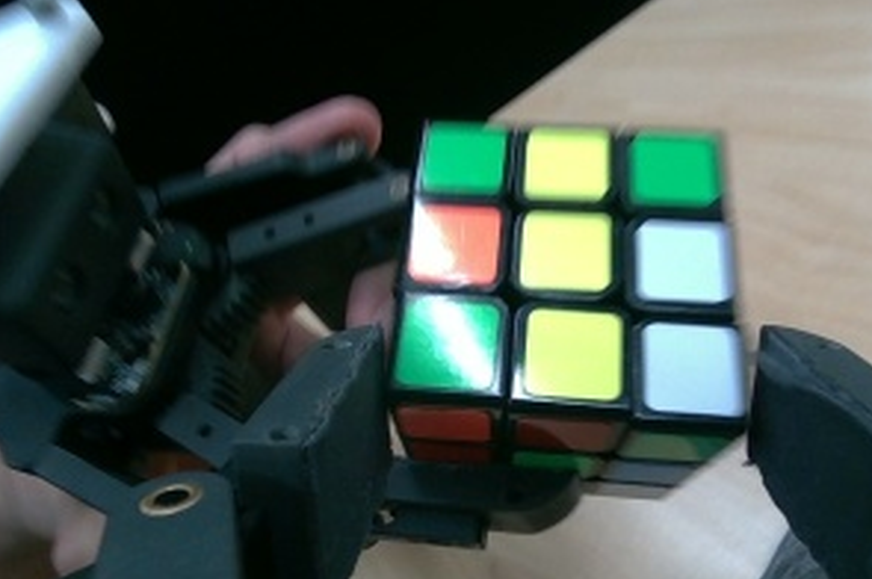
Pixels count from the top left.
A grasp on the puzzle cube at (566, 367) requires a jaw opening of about 5 cm.
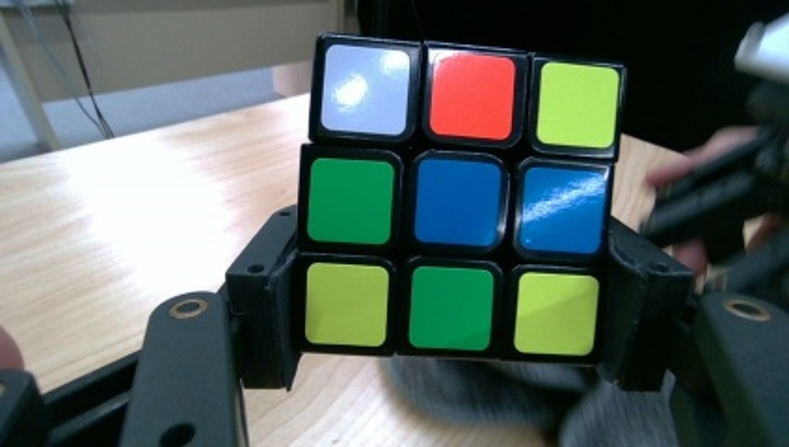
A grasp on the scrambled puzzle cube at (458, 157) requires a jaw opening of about 6 cm.
